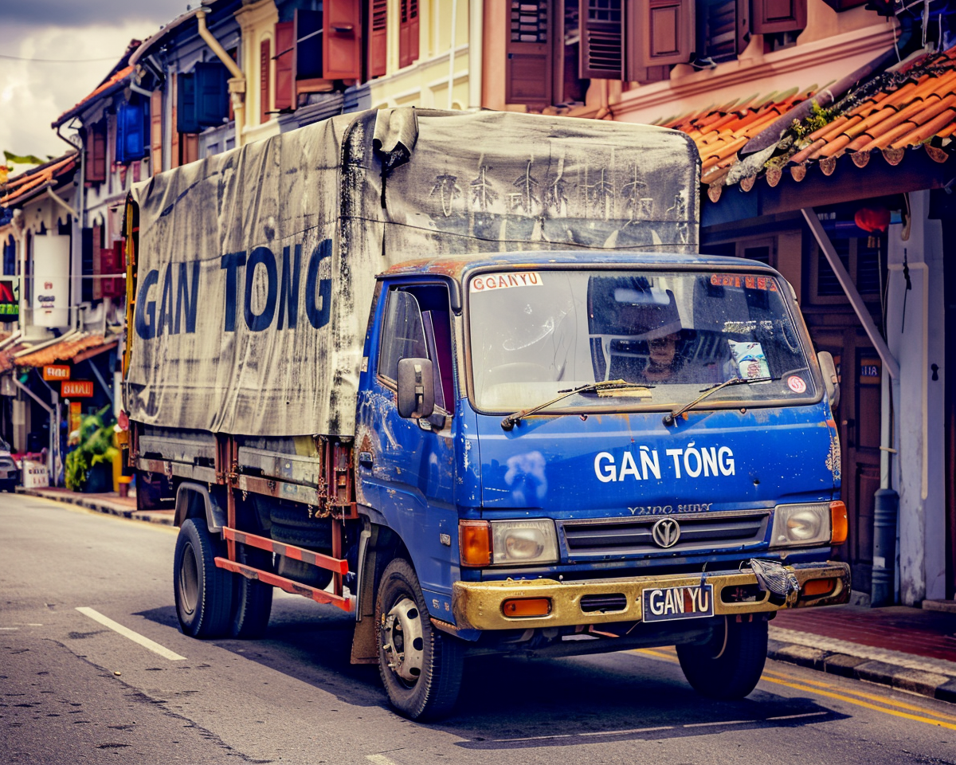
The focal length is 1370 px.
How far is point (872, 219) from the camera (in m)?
11.281
